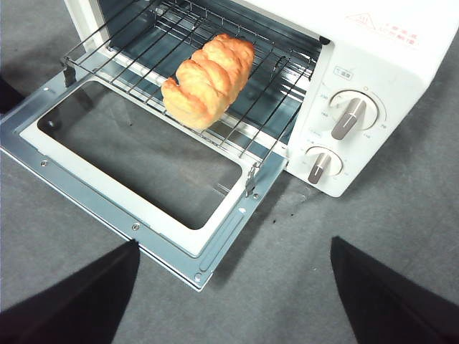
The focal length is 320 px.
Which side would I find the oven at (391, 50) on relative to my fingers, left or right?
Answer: right
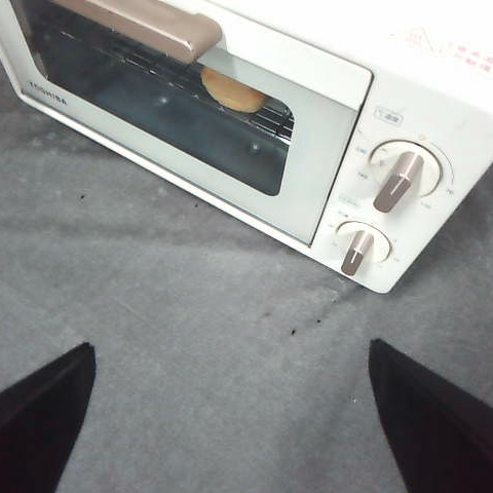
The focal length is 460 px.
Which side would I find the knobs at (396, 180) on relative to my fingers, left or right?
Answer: right
